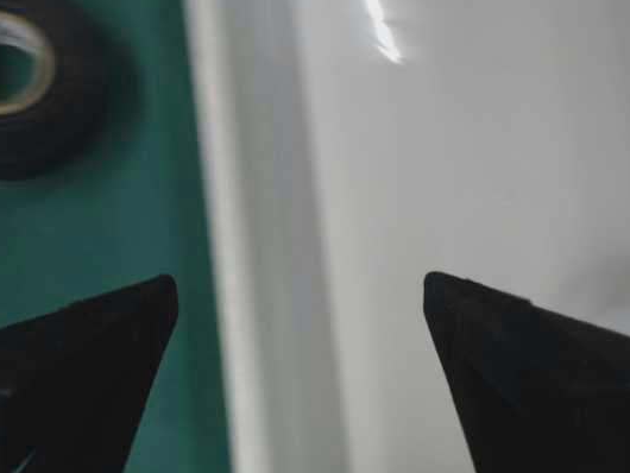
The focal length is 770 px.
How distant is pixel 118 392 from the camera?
129 millimetres

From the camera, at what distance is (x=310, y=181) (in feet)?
0.923

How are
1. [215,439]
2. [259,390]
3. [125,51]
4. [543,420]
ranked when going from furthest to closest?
[125,51], [215,439], [259,390], [543,420]

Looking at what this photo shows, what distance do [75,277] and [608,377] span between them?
20.6 cm

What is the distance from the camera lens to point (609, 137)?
0.303 metres

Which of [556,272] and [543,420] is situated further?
[556,272]

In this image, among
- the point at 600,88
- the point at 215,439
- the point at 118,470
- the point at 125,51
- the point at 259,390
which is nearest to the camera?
the point at 118,470

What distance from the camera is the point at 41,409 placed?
96mm

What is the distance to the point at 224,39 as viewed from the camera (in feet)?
0.802

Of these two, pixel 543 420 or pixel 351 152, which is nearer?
pixel 543 420

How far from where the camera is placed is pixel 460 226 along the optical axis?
11.25 inches

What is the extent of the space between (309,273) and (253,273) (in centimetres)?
4.2

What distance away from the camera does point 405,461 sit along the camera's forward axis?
0.865 ft

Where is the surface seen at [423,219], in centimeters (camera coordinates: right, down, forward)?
(4.0, -0.6, 28.4)

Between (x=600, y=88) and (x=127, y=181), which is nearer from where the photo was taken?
(x=127, y=181)

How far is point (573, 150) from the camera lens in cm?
29.9

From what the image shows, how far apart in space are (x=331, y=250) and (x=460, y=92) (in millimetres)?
81

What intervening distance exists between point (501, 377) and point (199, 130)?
0.191 meters

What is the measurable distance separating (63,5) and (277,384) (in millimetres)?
146

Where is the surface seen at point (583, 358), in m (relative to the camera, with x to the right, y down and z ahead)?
(0.034, 0.015, 0.098)

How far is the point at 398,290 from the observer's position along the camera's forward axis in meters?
0.277

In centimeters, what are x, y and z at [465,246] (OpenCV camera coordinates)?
(5.5, 0.4, 28.4)

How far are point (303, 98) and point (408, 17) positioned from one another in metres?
0.054
